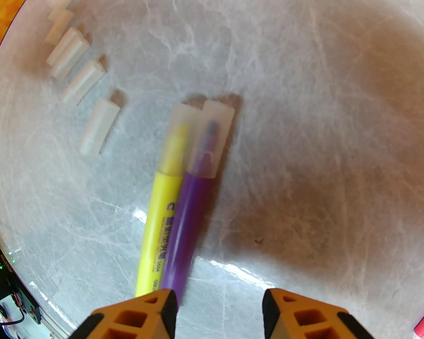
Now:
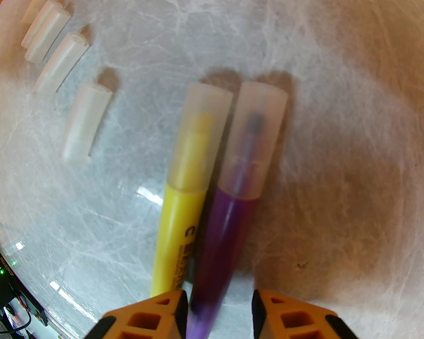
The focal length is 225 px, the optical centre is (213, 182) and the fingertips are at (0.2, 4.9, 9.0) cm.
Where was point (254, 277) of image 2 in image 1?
[221, 251]
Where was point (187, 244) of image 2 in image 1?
[169, 217]
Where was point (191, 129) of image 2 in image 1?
[174, 133]
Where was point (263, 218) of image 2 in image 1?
[225, 200]
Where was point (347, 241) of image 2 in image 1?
[295, 221]
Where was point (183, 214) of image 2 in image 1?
[166, 192]
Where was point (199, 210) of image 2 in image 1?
[177, 190]
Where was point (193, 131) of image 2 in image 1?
[175, 135]
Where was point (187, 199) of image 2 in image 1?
[169, 181]
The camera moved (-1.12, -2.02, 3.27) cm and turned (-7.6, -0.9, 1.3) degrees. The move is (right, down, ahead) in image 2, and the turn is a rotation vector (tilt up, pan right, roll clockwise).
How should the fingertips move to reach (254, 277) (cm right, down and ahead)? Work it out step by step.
In image 1: (221, 251)
Lens distortion: small
With the camera's turn undone = (221, 251) rotated by (7.6, 0.9, -1.3) degrees = (225, 219)
Disparity in y = 219 - 277 = -58 px
Pixels from centre = 219 - 182 = 37 px
Depth = (focal length * move down - pixels from centre * move ahead) / disparity = (225 * (-2.02) - 37 * 3.27) / (-58) = (-454.5 - 120.99) / (-58) = -575.49 / (-58) = 9.9 cm
Right of the camera ≈ 2.0 cm
Down from the camera ≈ 4.5 cm
Offset = (right, down, depth) - fingertips = (2.0, 4.5, 9.9) - (0.2, 4.9, 9.0) = (1.8, -0.4, 0.9) cm
Between the fingers? maybe
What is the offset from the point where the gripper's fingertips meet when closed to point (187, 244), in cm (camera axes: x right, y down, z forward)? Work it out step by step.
In image 1: (169, 217)
Lens distortion: small
With the camera's turn undone = (169, 217) rotated by (7.6, 0.9, -1.3) degrees = (174, 188)
Disparity in y = 188 - 244 = -56 px
Pixels from centre = 188 - 182 = 6 px
Depth = (focal length * move down - pixels from centre * move ahead) / disparity = (225 * (-2.02) - 6 * 3.27) / (-56) = (-454.5 - 19.62) / (-56) = -474.12 / (-56) = 8.5 cm
Right of the camera = (x - centre x) * depth / focal length = (187 - 213) * 8.5 / 225 = -1.0 cm
Down from the camera = (y - centre y) * depth / focal length = (244 - 182) * 8.5 / 225 = 2.3 cm
Offset = (right, down, depth) - fingertips = (-1.0, 2.3, 8.5) - (0.2, 4.9, 9.0) = (-1.2, -2.6, -0.5) cm
Between the fingers? no
